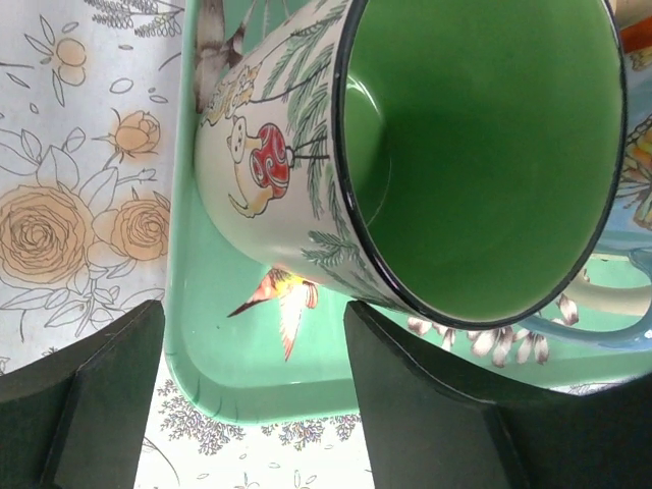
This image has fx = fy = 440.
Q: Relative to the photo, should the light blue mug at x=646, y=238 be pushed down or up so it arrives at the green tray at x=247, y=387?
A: Down
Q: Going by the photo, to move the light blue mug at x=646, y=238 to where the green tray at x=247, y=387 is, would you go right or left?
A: Left
